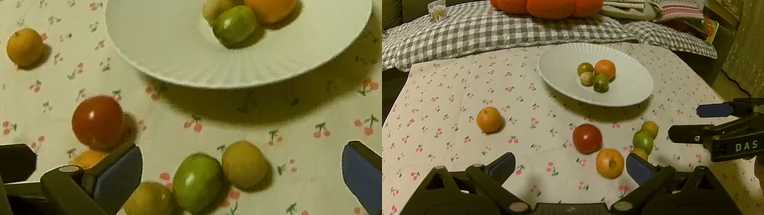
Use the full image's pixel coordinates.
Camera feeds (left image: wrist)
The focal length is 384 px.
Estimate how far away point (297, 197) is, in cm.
20.9
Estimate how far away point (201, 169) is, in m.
0.20
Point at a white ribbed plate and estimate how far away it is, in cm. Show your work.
Position in the image: (160, 30)
Edge pixels: (105, 9), (372, 9)
Size in pixels = 372 - 105 = 267 px
Real size: about 20.5 cm
Distance from the camera = focal length * real size / size in pixels = 384 * 20.5 / 267 = 29.5 cm
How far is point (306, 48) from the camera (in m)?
0.27
